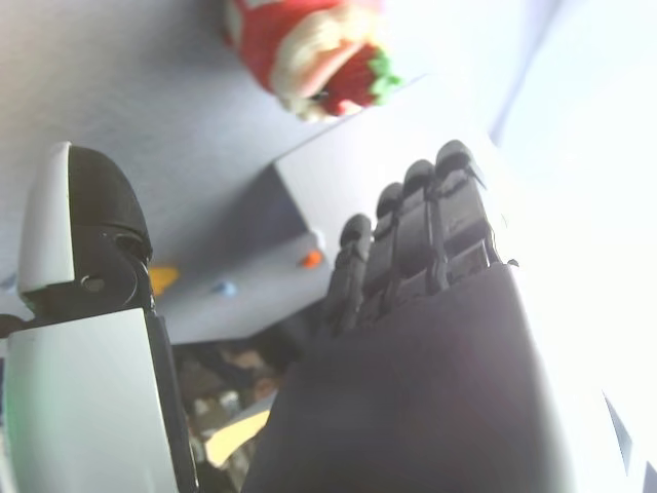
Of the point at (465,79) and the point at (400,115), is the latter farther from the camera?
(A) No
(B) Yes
A

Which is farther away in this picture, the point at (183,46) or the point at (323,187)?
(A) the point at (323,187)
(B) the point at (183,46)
A

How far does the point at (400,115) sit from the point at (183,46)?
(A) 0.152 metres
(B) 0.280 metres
A

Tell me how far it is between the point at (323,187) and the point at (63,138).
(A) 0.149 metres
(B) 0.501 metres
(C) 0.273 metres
A

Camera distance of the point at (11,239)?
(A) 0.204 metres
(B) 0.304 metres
A

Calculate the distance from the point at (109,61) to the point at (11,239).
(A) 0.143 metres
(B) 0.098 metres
A

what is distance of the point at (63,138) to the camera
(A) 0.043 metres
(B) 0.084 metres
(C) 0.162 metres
C

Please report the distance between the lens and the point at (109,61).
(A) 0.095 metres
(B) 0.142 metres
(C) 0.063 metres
B

